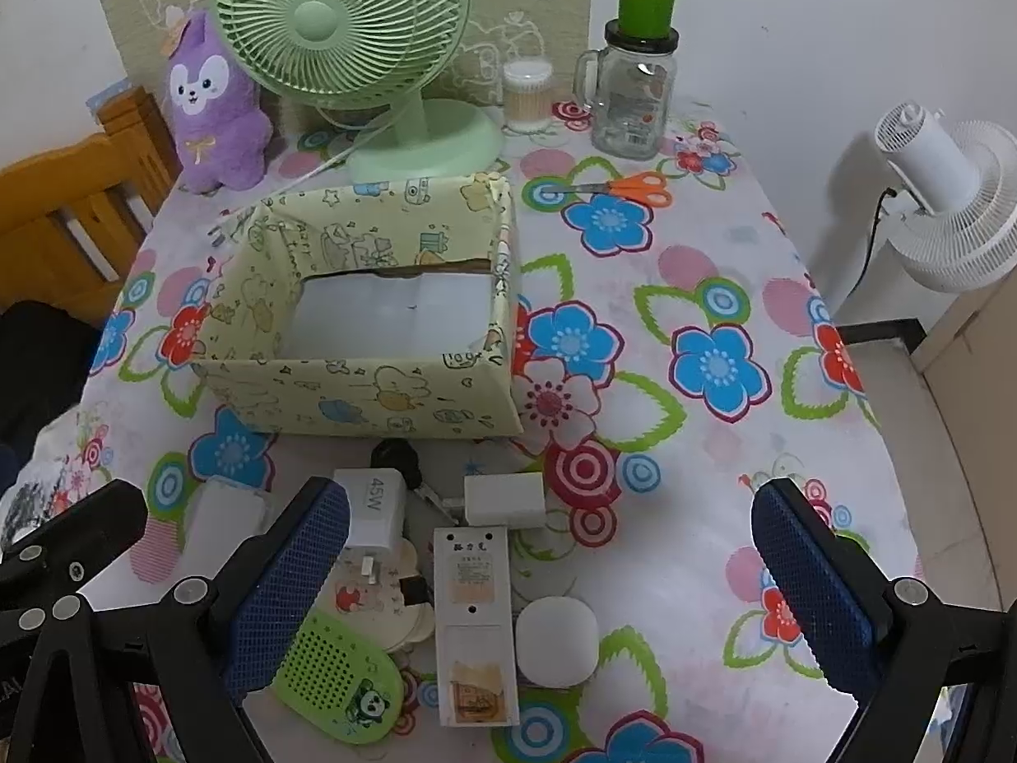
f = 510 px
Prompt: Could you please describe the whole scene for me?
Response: A table with a bright floral cloth holds an open pale yellow patterned box, with a green fan, a purple plush toy, a glass jar mug and orange-handled scissors around and behind it. In front of the box are several small items, including a white charger, a long white object and a green perforated piece with a panda on it. A white fan stands off to the right, and black gripper fingers with blue pads reach in from the bottom.

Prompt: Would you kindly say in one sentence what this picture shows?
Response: It shows an open gripper over a flower-patterned tabletop with a fabric-like yellow box, a fan, a plush toy and assorted small household items.

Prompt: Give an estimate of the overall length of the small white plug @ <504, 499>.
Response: Approx. 46 mm

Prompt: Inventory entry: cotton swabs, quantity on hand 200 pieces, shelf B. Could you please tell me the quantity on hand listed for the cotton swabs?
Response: 200 pieces

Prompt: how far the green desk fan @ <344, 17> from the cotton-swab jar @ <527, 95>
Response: Approx. 255 mm

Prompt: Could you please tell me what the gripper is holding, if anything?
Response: Nothing; its fingers are open.

